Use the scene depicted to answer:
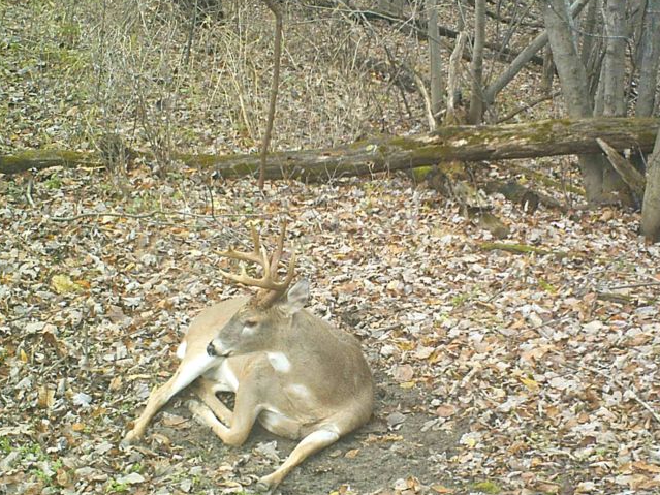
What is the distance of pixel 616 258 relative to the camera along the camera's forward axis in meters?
9.62

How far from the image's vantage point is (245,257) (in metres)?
7.37

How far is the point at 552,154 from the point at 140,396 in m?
5.85

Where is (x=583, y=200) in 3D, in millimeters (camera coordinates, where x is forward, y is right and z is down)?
(11958, 3140, -579)

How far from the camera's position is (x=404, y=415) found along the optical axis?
7261 millimetres

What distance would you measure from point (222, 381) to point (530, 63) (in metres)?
12.5

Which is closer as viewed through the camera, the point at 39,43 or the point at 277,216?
the point at 277,216

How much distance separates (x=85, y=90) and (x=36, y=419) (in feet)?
20.6

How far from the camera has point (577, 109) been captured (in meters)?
11.4

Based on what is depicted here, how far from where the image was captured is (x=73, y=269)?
9.06 metres

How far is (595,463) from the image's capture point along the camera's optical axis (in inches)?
247

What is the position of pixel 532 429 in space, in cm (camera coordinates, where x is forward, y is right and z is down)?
(680, 143, 128)

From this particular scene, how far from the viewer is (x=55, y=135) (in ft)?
38.2

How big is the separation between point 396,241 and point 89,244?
127 inches

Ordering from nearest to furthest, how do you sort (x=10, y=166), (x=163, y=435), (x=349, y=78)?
(x=163, y=435) → (x=10, y=166) → (x=349, y=78)

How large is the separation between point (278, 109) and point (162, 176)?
2.52 m

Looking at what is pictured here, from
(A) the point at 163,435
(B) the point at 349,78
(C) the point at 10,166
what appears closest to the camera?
(A) the point at 163,435

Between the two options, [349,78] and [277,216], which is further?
[349,78]

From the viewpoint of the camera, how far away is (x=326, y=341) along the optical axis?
7.39 m

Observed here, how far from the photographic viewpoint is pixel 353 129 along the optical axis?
12.7 metres

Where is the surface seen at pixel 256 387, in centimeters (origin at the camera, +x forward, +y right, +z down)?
(722, -56, 106)

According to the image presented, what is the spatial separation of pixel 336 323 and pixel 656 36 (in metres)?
5.87

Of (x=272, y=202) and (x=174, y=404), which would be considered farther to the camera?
(x=272, y=202)
